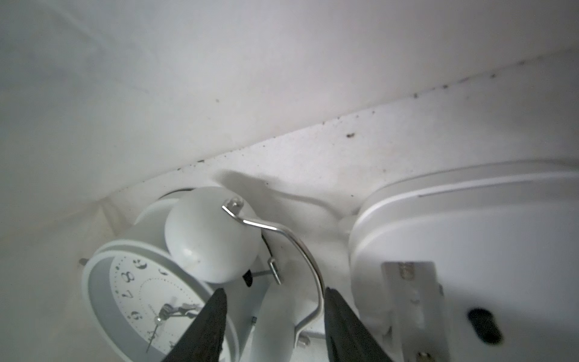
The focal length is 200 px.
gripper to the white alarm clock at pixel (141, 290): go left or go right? Left
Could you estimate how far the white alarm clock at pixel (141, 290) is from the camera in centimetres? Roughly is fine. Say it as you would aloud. Thirteen centimetres
